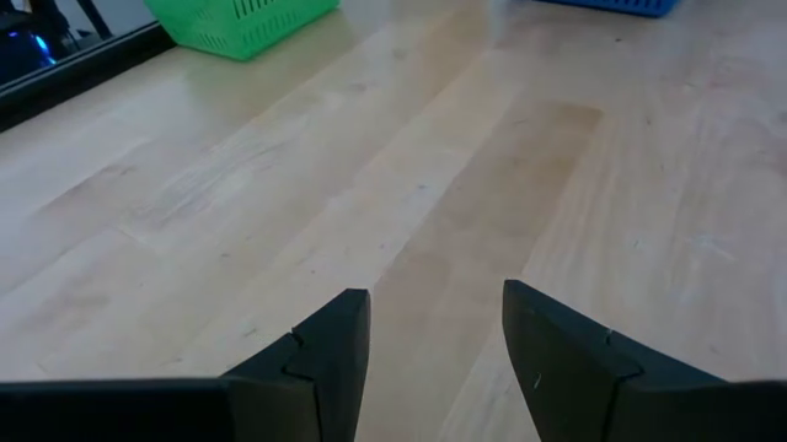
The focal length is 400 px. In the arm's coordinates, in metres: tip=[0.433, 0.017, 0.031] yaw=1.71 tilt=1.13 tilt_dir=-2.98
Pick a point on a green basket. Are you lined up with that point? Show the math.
Green basket: pixel (230, 28)
Going straight down, the gripper lands at: (432, 350)
Gap right in the picture ≈ -0.129 m
Gap up in the picture ≈ 0.234 m
Picture right, in the arm's axes = (cos(yaw), sin(yaw)) = (cos(1.71), sin(1.71)) = (-0.139, 0.990)
Picture up, in the arm's axes = (-sin(yaw), cos(yaw)) = (-0.990, -0.139)
Move = gap right × picture right + gap up × picture up = -0.129 × (-0.139, 0.990) + 0.234 × (-0.990, -0.139) = (-0.214, -0.160) m
New position = tip + move = (0.433, 0.017) + (-0.214, -0.160) = (0.219, -0.143) m
Distance to move = √((-0.214)² + (-0.160)²) = 0.267 m
Lined up (within 0.02 m)? 0.267 ≥ 0.02, so no
